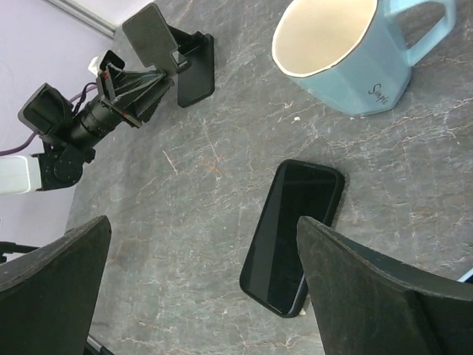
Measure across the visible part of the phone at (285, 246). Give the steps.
Real span ≈ 15.0 cm
Endpoints: (265, 306), (315, 165)
Span in pixels = sqrt((315 - 265)^2 + (306 - 165)^2) = 150 px
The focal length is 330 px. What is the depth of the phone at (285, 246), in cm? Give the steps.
Distance from the camera = focal length * real span / span in pixels = 330 * 15.0 / 150 = 33.0 cm
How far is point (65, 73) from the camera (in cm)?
85.8
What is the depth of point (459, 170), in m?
0.249
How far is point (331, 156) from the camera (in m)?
0.330
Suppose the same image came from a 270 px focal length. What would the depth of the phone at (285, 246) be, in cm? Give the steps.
Distance from the camera = focal length * real span / span in pixels = 270 * 15.0 / 150 = 27.0 cm
